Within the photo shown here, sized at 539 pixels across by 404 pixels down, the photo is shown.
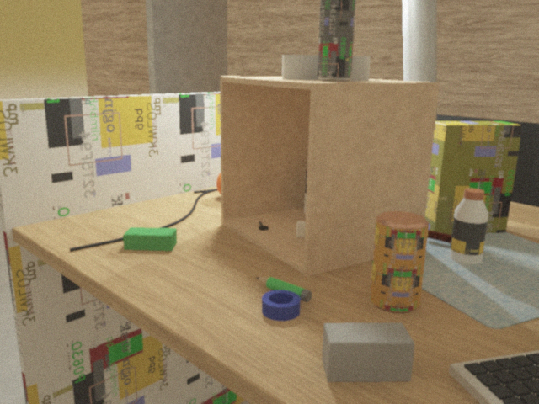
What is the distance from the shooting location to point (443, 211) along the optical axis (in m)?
0.937

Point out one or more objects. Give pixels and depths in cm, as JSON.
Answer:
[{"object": "marker", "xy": [285, 286], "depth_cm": 68.9}, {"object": "block", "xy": [150, 239], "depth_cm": 84.2}]

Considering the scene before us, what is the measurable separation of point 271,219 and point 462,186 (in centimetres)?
36.7

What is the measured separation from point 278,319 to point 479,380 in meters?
0.239

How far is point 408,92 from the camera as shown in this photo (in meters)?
0.773

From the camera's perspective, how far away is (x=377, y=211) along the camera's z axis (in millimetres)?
801

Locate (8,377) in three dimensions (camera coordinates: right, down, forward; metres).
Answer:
(-0.865, 0.581, 1.651)

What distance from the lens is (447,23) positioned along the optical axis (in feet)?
12.200

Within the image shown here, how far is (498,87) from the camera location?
364.4 cm

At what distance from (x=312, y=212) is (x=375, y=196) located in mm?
124

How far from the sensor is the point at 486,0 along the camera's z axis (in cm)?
355.9

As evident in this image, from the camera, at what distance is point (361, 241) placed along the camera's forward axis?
79.8cm

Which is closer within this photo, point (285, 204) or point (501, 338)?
point (501, 338)

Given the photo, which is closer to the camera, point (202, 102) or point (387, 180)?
point (387, 180)

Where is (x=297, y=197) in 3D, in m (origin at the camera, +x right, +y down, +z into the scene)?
(0.060, -0.010, 1.066)

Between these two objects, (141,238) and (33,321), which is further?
(33,321)

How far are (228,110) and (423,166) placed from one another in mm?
365

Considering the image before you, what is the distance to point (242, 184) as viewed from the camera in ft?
3.238
